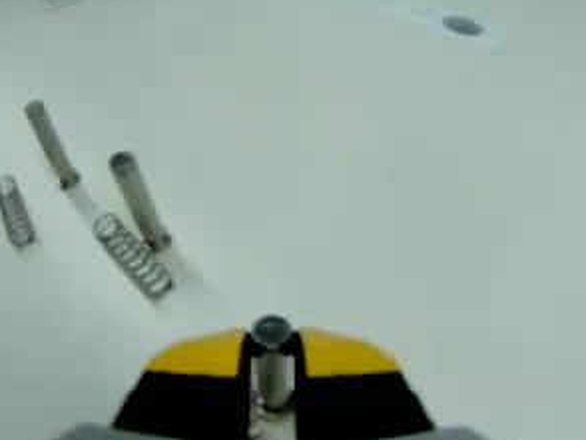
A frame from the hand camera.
Between point x=507, y=188 and point x=349, y=28, the one closer to the camera is point x=507, y=188.
The photo places point x=30, y=373 at a depth of 15.7 cm.
Point x=413, y=164 is farther from the camera than point x=457, y=249 by 3.7 cm.
Between point x=567, y=407 and point x=114, y=134, the more distant from the lens is point x=114, y=134.
